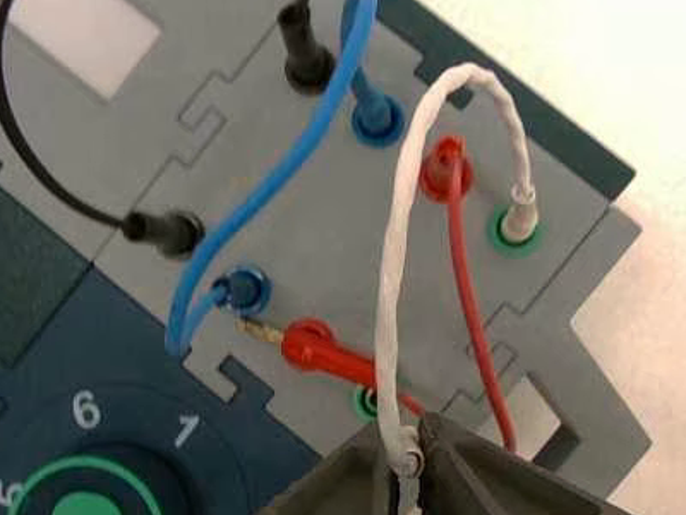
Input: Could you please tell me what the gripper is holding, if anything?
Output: The gripper is holding a white cable.
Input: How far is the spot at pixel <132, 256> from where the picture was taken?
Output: approximately 7.9in
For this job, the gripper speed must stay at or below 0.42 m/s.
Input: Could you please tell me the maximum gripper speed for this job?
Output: 0.42 m/s
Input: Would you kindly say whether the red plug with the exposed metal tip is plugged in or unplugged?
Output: Unplugged
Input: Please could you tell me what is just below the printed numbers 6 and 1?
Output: A dark knob with a green ring
